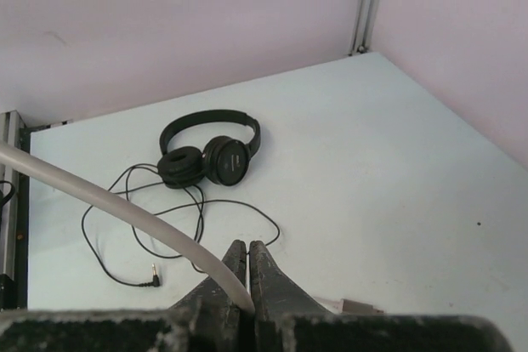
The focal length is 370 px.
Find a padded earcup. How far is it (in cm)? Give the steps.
Pixel: (178, 166)
Opposite edges: (159, 173), (202, 162)
Apparent size = √((202 − 159)² + (173 − 162)²) = 44 px
True size ≈ 6.1 cm
Depth = focal length × true size / apparent size = 370 × 6.1 / 44 = 51.3 cm
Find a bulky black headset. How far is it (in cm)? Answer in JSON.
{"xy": [222, 161], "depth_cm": 49.9}
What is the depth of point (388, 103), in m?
0.66
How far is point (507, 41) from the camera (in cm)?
52.0
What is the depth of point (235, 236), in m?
0.48
